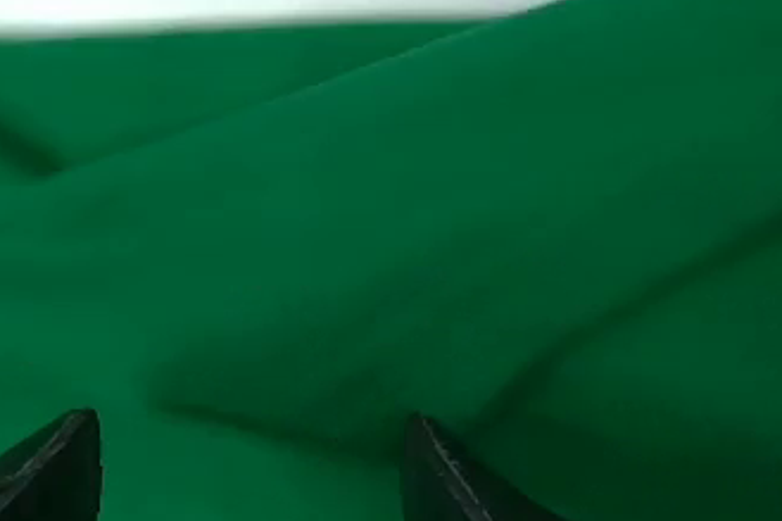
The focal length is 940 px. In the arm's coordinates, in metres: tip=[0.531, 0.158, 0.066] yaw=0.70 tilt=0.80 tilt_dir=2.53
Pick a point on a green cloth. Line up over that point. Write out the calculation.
Green cloth: pixel (676, 229)
Spot straight below the gripper: (281, 408)
Gap right in the picture ≈ 0.065 m
Gap up in the picture ≈ 0.033 m
Picture right, in the arm's axes = (cos(yaw), sin(yaw)) = (cos(0.70), sin(0.70)) = (0.765, 0.644)
Picture up, in the arm's axes = (-sin(yaw), cos(yaw)) = (-0.644, 0.765)
Move = gap right · picture right + gap up · picture up = 0.065 · (0.765, 0.644) + 0.033 · (-0.644, 0.765) = (0.028, 0.067) m
Target = tip + move = (0.531, 0.158) + (0.028, 0.067) = (0.559, 0.225) m
Distance to move = √(0.028² + 0.067²) = 0.073 m
Lined up already (within 0.02 m)? 0.073 ≥ 0.02, so no
